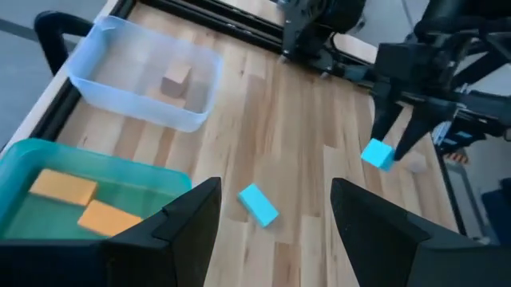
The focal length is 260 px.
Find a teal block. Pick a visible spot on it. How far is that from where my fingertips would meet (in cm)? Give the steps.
Where the fingertips would meet: pixel (281, 191), depth ≈ 11.0 cm
Teal block: pixel (378, 151), depth ≈ 33.7 cm
Forward = object depth - fingertip depth = 33.7 - 11.0 = 22.7 cm
Right of the fingertips ≈ 14.8 cm
Down from the fingertips ≈ -1.1 cm
Distance = sqrt(forward^2 + right^2 + down^2) = sqrt(22.7^2 + 14.8^2 + (-1.1)^2) = 27.1 cm
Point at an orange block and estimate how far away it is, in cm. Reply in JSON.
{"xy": [104, 219], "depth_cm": 28.7}
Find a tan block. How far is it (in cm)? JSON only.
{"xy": [176, 78], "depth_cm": 39.5}
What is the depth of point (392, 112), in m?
0.370
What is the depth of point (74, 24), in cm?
37.9
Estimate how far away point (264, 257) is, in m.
0.361
